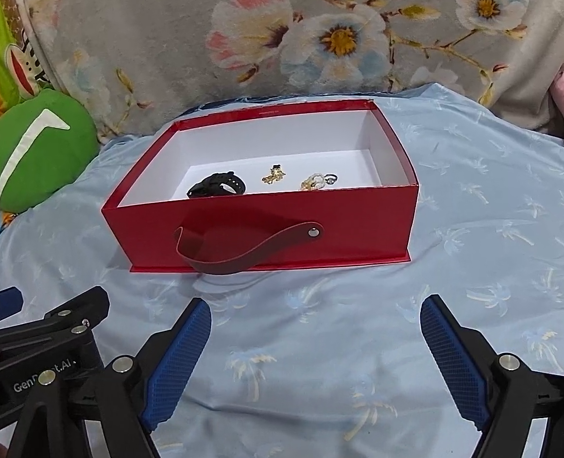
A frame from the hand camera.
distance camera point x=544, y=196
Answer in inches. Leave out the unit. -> 13.1
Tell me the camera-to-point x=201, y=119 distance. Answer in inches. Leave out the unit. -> 18.2
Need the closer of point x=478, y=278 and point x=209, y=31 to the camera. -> point x=478, y=278
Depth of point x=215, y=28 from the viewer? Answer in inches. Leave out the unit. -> 18.8
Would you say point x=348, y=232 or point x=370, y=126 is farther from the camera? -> point x=370, y=126
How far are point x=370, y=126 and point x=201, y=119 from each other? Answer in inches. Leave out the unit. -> 10.8
